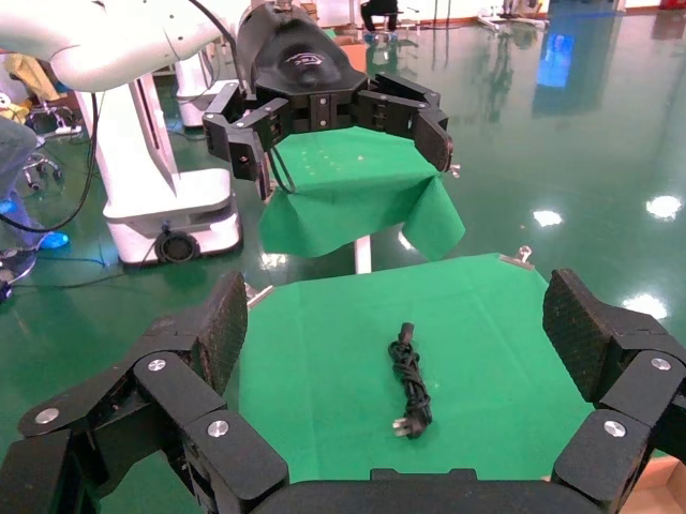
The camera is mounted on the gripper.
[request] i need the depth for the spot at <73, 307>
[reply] 227.2 cm.
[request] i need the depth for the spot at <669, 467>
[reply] 54.0 cm.
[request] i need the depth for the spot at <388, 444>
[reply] 64.0 cm.
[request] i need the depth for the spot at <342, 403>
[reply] 70.6 cm.
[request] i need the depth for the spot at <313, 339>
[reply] 82.6 cm.
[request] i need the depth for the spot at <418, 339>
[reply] 81.2 cm.
